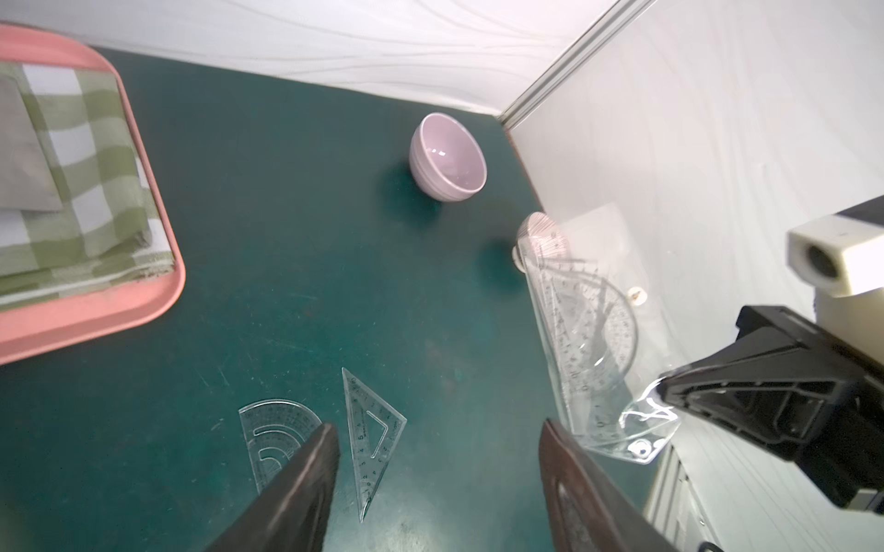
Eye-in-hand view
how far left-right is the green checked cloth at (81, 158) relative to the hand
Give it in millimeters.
left 249mm

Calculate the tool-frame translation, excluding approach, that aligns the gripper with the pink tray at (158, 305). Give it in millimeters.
left 198mm / down 34mm

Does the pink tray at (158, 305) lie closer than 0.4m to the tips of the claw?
yes

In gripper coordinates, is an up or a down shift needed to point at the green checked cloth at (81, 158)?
up

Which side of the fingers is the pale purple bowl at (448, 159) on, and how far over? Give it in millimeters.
right 17mm

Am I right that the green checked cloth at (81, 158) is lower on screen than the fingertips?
no

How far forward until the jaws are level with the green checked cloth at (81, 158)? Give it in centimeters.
around 16.3cm

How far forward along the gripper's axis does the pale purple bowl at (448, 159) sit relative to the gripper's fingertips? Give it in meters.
around 0.406m

